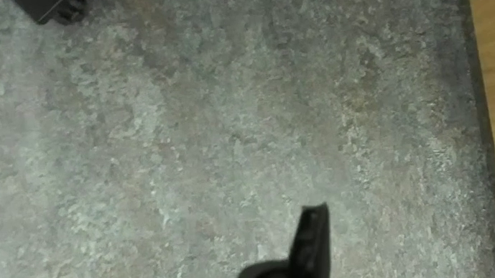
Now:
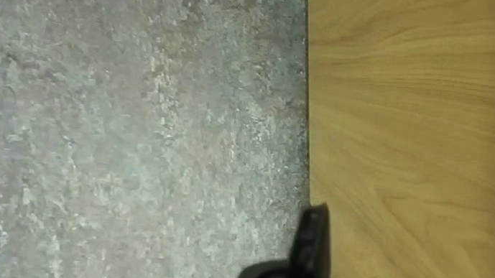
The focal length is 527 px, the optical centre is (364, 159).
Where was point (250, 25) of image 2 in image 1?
[419, 68]
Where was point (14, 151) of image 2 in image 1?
[246, 215]
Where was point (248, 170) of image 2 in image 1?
[437, 200]
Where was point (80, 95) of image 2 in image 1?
[290, 158]
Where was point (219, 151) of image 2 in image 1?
[410, 186]
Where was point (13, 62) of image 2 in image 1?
[237, 140]
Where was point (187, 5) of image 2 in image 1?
[364, 63]
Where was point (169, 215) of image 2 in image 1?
[376, 252]
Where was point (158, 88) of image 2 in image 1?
[351, 140]
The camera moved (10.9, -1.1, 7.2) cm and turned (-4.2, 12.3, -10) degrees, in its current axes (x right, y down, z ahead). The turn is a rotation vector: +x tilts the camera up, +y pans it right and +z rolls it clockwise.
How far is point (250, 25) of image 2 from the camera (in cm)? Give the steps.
Same point in image 1: (419, 68)
Lens distortion: small
With the camera's turn undone = (419, 68) rotated by (4.2, -12.3, 10) degrees = (325, 29)
Disparity in x = 325 − 250 = 75 px
Pixels from centre = 325 − 364 = -39 px
Depth = (focal length × move right − pixels from centre × move ahead) / disparity = (527 × 10.9 − (-39) × 7.2) / 75 = (5744.3 − (-280.8)) / 75 = 6025.1 / 75 = 80.3 cm
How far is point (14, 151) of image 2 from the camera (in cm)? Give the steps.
Same point in image 1: (246, 215)
Lens distortion: small
With the camera's turn undone = (246, 215) rotated by (4.2, -12.3, 10) degrees = (115, 146)
Disparity in x = 115 − 14 = 101 px
Pixels from centre = 115 − 364 = -249 px
Depth = (focal length × move right − pixels from centre × move ahead) / disparity = (527 × 10.9 − (-249) × 7.2) / 101 = (5744.3 − (-1792.8)) / 101 = 7537.1 / 101 = 74.6 cm
